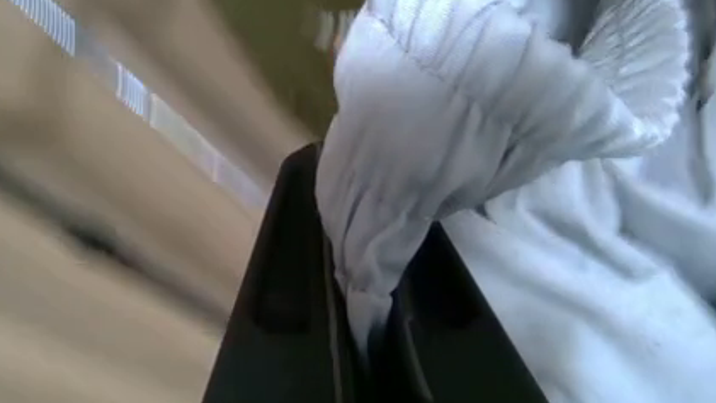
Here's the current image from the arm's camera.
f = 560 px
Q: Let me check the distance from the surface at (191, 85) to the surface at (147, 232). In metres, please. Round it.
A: 0.24 m
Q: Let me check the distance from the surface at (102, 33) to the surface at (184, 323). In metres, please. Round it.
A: 0.52 m
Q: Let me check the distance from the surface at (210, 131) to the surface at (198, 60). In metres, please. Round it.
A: 0.10 m
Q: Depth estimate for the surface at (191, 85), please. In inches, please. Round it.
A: 29 in
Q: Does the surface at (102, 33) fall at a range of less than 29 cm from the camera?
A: no
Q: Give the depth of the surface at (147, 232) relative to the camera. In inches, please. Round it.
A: 32 in
